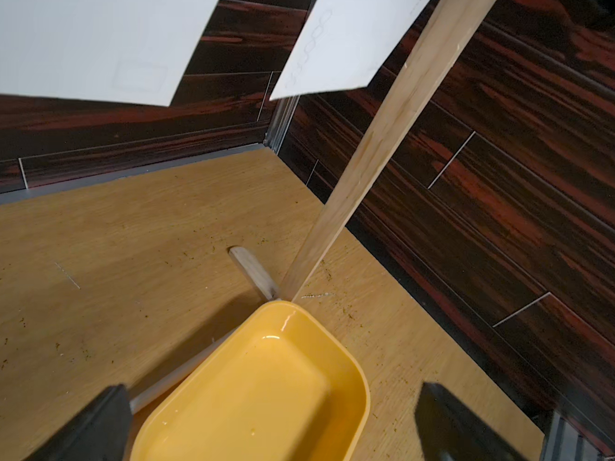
do i go right to grab the yellow tray seen at <254, 432>? -> no
wrist view, how much up or down to line the jaws with the yellow tray seen at <254, 432>? -> 25.9 centimeters down
Question for the scene: gripper goes 8 centimeters ahead in its facing direction — is the yellow tray seen at <254, 432> still beyond it? -> yes
